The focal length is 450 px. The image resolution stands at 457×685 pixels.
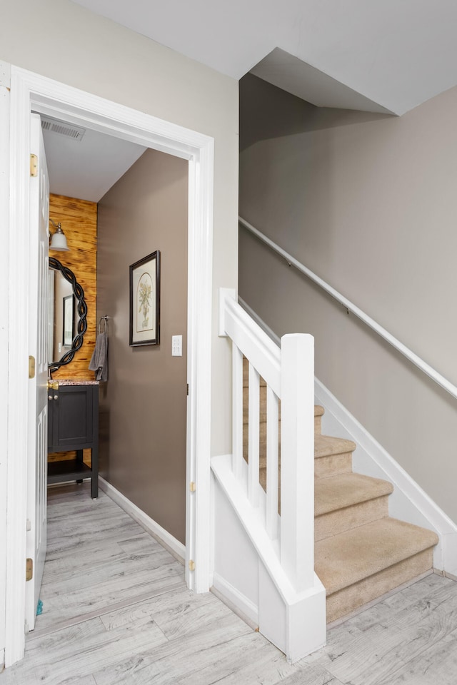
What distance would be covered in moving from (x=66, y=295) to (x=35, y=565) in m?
2.55

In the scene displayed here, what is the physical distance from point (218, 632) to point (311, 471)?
0.75 m

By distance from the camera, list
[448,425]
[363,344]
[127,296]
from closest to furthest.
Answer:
1. [448,425]
2. [363,344]
3. [127,296]

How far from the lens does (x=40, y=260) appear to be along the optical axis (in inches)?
74.8

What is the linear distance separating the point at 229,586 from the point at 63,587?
812 mm

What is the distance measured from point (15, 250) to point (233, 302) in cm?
93

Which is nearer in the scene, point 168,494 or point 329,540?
point 329,540

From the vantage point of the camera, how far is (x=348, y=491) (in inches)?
92.6

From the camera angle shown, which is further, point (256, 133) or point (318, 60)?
point (256, 133)

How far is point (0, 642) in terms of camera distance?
1577 mm

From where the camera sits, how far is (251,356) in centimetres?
192

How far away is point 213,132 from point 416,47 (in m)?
0.97

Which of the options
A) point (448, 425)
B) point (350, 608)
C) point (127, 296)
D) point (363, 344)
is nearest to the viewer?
point (350, 608)

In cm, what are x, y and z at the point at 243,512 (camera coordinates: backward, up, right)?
(-188, -72, 6)

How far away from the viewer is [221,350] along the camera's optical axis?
2131 millimetres

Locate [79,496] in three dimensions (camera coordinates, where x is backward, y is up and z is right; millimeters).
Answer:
(-3504, -1212, -1167)

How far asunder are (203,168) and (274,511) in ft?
5.04

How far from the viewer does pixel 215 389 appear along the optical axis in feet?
6.91

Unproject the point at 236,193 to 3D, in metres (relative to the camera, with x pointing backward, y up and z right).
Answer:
(-2.21, 0.74, 0.04)

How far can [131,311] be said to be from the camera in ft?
10.5

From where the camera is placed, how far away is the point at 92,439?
350 centimetres

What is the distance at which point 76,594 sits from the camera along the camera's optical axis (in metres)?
2.07
